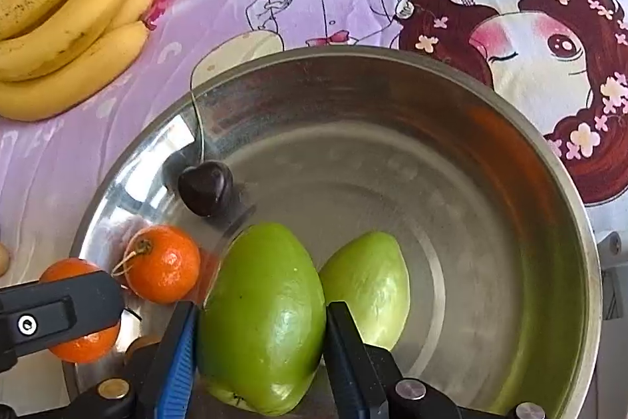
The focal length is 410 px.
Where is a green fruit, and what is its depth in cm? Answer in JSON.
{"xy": [261, 324], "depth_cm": 10.1}
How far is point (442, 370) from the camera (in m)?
0.148
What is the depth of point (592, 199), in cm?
14.5
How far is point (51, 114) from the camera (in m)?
0.304
